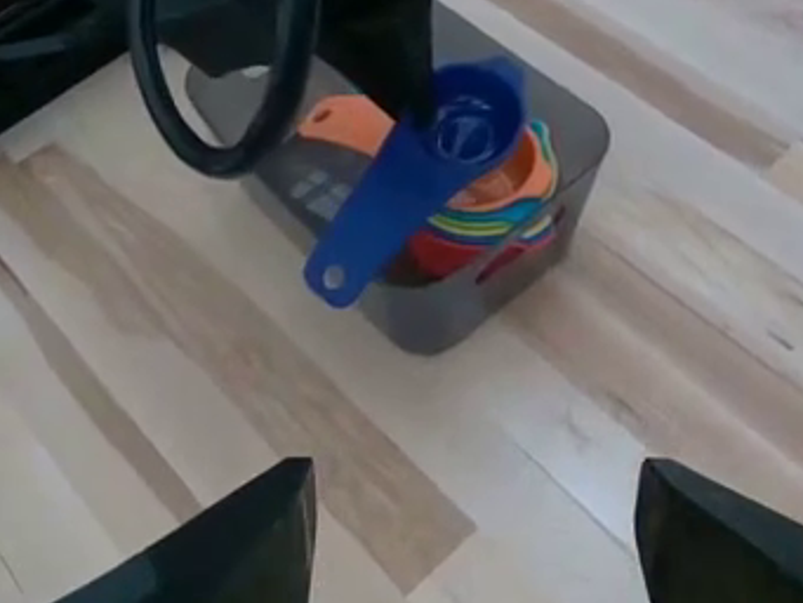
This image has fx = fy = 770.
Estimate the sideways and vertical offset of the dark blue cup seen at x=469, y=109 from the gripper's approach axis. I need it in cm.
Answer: 1.6 cm right, 3.9 cm up
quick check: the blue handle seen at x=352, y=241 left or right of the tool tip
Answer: left
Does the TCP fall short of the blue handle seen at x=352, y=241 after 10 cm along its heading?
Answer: yes
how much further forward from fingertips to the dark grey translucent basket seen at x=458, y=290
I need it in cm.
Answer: 26.1 cm
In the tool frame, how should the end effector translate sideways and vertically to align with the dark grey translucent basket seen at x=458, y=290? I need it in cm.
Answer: 1.2 cm right, 4.4 cm down
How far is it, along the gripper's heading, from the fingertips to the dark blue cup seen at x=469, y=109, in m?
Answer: 0.266 m
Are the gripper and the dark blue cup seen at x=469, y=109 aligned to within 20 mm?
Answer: no
